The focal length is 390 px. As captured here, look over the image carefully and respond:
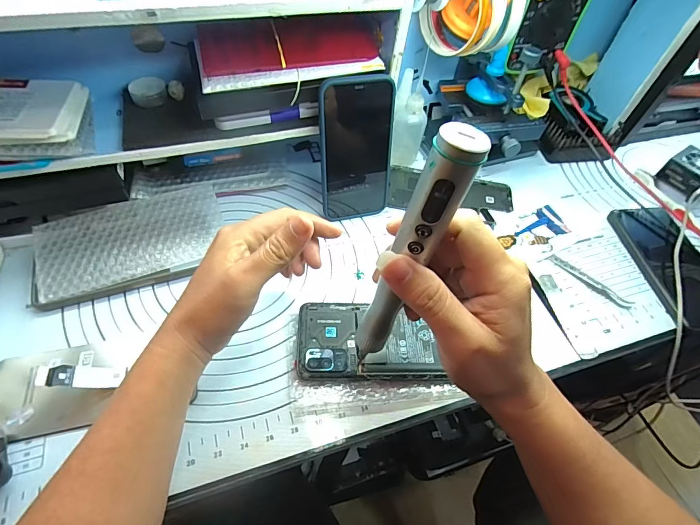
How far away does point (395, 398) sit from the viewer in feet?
1.095

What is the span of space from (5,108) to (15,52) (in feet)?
0.244

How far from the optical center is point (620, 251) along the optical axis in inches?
17.90

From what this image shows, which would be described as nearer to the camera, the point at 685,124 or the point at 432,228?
the point at 432,228

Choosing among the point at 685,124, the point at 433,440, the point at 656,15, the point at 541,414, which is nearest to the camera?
the point at 541,414

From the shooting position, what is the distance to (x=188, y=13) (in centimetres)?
28.6

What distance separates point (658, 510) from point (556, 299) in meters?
0.198

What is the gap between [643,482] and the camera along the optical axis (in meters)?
0.257

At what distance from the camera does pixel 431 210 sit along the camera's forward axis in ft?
0.623

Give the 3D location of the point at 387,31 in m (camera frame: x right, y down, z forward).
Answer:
(0.035, -0.213, 0.364)

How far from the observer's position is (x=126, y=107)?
38.8 cm

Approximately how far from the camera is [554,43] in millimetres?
478

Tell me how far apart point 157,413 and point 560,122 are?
0.575 m

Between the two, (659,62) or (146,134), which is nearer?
(146,134)

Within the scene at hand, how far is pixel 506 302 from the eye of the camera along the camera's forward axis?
0.697ft

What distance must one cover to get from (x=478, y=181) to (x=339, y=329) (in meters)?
0.281

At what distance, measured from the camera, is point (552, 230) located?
18.25 inches

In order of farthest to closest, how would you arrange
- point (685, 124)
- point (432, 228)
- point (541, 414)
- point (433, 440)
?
point (433, 440), point (685, 124), point (541, 414), point (432, 228)

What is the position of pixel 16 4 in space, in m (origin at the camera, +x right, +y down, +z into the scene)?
(-0.223, -0.172, 0.263)

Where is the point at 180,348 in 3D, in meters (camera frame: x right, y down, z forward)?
(-0.113, 0.058, 0.262)

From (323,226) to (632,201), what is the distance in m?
0.412

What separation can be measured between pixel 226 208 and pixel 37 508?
290 millimetres
